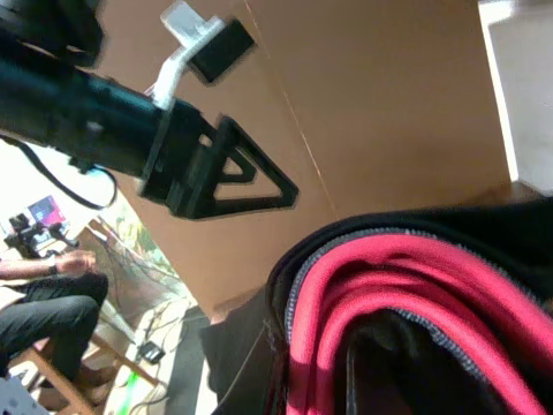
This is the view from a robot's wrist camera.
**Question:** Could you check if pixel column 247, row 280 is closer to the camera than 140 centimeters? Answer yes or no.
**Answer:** Yes.

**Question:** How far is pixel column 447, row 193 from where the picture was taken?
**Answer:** 87.7 centimeters.

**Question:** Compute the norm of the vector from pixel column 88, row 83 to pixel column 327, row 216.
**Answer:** 70.2 centimeters.

